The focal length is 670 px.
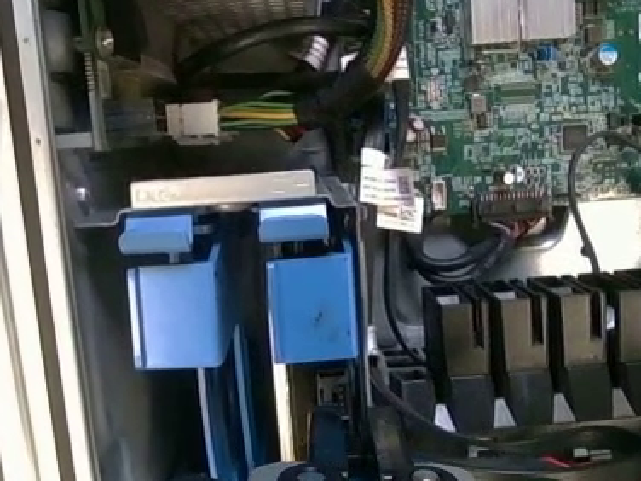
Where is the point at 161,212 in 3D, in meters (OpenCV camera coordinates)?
(-0.039, -0.007, 0.163)

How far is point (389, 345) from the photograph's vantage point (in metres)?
0.30

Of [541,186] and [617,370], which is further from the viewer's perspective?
[541,186]

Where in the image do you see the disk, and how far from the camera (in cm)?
(312, 301), 16.6 cm

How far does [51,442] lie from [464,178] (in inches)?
9.62

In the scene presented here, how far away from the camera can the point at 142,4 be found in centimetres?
18.3

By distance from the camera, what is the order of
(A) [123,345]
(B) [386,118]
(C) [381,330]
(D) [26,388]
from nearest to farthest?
(A) [123,345], (B) [386,118], (C) [381,330], (D) [26,388]

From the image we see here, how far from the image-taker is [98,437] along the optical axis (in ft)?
0.54

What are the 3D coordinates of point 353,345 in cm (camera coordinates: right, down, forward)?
(0.8, 2.6, 16.8)

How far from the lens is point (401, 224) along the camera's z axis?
0.801ft

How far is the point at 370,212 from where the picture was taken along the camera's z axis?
0.791ft

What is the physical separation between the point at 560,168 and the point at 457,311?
4.19 inches

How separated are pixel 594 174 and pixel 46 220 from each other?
9.50 inches

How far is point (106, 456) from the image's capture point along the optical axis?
169 millimetres

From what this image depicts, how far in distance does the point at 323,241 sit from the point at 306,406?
0.05 meters

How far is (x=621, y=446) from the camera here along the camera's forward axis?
23.1cm

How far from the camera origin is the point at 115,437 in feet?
0.58

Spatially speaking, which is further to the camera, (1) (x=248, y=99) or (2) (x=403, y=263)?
(2) (x=403, y=263)
